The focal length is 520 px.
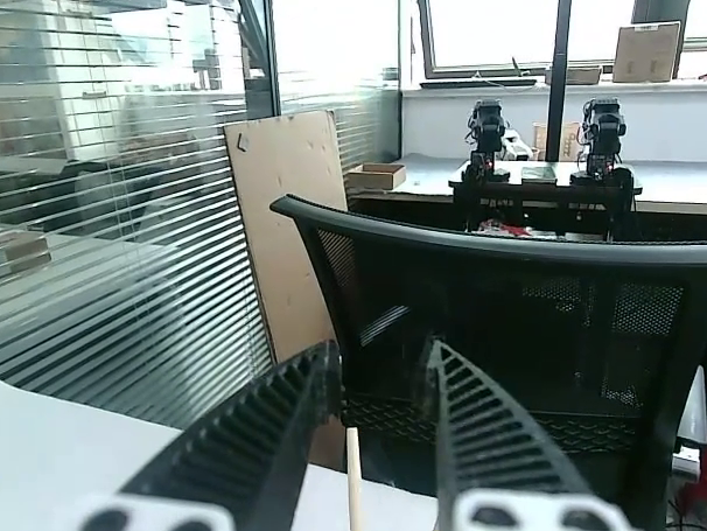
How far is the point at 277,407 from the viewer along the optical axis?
105 millimetres

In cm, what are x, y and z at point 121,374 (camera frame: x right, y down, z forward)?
(-37.3, 17.5, 85.9)

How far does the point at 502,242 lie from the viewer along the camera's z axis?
0.471 m

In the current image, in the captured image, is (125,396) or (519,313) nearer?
(519,313)

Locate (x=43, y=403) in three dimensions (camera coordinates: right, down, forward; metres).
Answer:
(-0.320, 0.142, 0.552)

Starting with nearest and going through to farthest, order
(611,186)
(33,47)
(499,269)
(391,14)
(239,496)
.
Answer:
1. (239,496)
2. (499,269)
3. (33,47)
4. (611,186)
5. (391,14)

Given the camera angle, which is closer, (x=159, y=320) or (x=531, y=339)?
(x=531, y=339)

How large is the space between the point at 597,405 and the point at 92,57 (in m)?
0.834

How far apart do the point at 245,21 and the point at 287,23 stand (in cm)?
14.7

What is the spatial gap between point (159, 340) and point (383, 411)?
1.468ft

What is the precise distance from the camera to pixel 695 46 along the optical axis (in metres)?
1.648

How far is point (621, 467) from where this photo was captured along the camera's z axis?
24.77 inches

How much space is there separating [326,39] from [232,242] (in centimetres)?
61.5

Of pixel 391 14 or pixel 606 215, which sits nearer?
pixel 606 215

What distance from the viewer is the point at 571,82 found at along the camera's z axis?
1.617 meters

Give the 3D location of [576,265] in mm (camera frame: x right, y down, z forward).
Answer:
(193, 0, 451)

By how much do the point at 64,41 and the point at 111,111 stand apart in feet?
0.367

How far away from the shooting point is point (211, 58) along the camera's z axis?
1.003m

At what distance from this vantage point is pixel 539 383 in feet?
1.936

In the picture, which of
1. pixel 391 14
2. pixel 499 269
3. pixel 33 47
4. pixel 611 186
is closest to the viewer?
pixel 499 269

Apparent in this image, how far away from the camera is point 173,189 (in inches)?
37.12

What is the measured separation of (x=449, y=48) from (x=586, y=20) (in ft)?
1.483

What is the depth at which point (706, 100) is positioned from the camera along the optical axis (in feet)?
5.098
